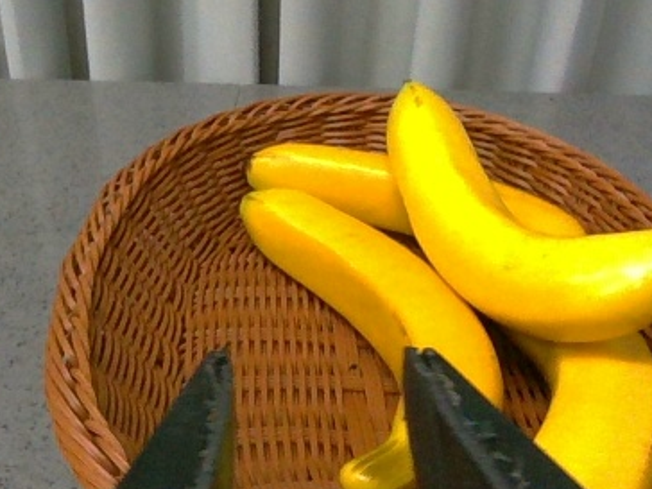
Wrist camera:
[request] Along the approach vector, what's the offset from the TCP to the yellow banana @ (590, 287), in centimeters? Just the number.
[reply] 12
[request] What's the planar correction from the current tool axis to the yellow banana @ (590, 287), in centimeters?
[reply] right by 11, then down by 8
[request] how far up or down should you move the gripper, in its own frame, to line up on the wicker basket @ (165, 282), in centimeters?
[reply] down by 13
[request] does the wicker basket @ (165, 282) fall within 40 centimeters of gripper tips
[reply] Yes.
